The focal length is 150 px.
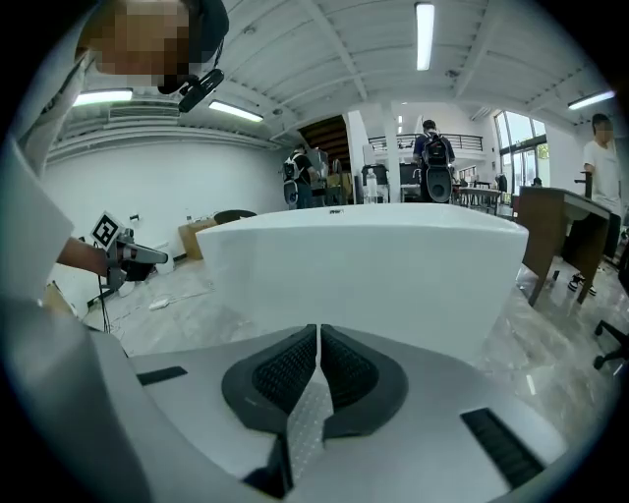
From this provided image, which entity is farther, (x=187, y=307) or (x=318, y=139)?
(x=318, y=139)

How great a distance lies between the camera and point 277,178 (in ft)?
15.44

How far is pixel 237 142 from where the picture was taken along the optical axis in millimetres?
3094

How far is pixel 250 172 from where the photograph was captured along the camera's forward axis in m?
3.78

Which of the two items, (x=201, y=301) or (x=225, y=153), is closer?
(x=201, y=301)

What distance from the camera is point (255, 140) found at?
3.29 m

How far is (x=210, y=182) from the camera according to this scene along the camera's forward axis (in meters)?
2.88

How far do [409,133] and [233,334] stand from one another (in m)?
10.08

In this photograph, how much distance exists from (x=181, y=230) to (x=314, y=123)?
12.894ft

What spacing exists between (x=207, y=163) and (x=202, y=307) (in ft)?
11.41

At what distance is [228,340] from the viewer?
0.69 meters

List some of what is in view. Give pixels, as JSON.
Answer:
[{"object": "tub", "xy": [373, 264]}]

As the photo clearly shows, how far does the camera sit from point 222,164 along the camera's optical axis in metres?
3.04

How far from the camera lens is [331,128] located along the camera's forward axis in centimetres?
327.3

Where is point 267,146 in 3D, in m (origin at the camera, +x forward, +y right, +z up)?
(3.880, -1.502, 3.208)

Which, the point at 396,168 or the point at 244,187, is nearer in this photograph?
the point at 396,168

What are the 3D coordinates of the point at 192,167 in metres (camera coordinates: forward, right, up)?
(2.430, -2.745, 1.847)

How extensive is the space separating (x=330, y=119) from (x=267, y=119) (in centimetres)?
155.4
